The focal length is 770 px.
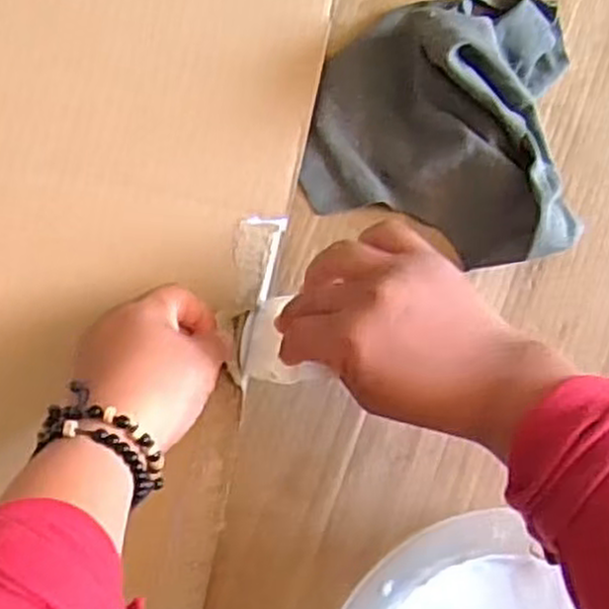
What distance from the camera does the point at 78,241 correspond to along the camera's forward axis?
0.47 m

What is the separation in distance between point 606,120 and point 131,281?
0.31 meters

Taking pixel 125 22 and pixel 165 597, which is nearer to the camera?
pixel 165 597

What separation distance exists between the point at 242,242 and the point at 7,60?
0.18 m

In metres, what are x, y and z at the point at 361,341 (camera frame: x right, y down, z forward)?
(0.027, 0.017, 0.358)

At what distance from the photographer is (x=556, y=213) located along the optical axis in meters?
0.43

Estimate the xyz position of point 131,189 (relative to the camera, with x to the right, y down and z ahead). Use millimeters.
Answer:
(-106, -71, 474)

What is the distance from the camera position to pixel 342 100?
48.4 cm

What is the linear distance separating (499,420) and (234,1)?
1.024ft

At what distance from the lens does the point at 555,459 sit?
32.3cm

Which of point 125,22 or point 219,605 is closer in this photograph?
point 219,605

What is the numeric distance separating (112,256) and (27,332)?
0.220 feet

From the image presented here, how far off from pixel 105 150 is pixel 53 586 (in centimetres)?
28.7

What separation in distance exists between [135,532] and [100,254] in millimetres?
164

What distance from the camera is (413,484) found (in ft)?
1.50

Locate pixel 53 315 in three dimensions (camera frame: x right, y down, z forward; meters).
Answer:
(-0.150, 0.007, 0.466)

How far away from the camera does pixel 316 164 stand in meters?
0.47

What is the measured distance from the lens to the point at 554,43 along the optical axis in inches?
18.61

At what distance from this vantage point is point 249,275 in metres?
0.46

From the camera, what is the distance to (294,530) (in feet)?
1.48
